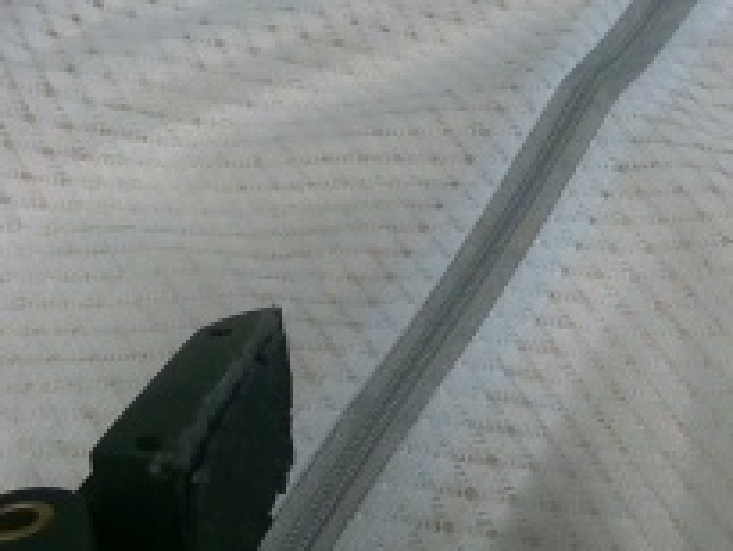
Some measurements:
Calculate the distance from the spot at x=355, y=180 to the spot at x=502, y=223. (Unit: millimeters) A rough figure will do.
34
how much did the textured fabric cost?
can't tell from the photo
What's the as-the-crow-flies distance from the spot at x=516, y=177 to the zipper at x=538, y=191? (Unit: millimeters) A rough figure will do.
6
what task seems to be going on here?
maybe handling a zipper on fabric
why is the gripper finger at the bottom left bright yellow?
it isn't yellow, the gripper finger is dark, almost black.
